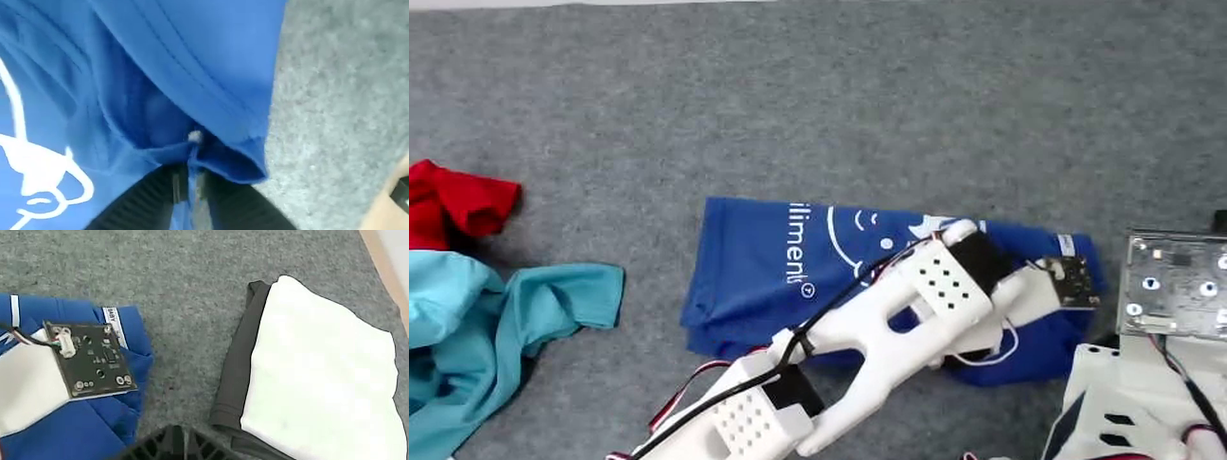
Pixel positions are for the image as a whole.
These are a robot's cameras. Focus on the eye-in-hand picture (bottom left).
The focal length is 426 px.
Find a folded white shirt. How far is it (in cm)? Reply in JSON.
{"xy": [317, 379], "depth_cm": 37.7}
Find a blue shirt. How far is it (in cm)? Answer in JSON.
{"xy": [82, 436], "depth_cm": 28.7}
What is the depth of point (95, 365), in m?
0.200
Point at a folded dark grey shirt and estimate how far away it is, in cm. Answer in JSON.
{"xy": [232, 379], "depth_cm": 36.7}
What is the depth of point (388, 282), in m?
0.534
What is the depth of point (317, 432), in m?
0.349
